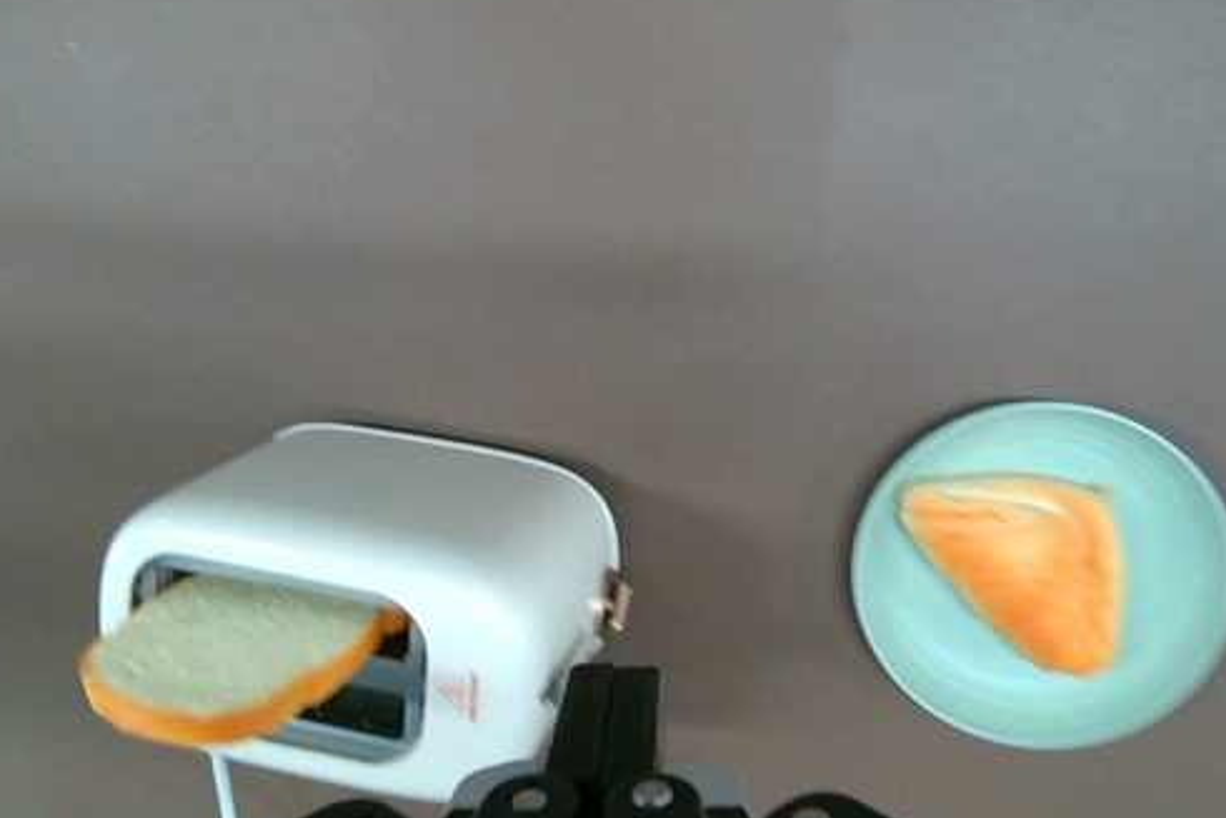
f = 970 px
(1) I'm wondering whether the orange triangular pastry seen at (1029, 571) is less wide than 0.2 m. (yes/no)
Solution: Yes
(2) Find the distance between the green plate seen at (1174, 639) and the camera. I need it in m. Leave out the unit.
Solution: 0.523
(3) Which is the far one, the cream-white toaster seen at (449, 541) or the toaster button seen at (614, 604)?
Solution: toaster button
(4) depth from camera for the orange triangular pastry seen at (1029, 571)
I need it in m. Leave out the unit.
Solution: 0.498
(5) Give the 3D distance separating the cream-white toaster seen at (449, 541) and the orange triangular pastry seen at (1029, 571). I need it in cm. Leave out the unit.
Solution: 29.3
